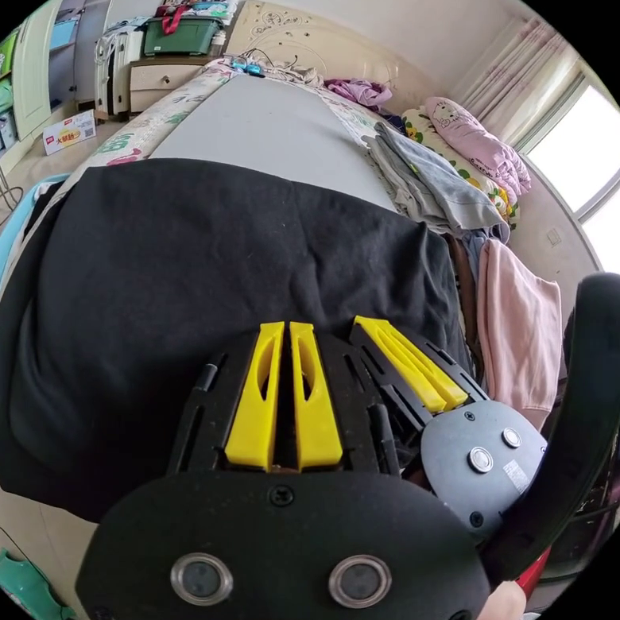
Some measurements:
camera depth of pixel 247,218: 199 millimeters
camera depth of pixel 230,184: 206 millimeters
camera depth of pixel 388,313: 233 millimeters
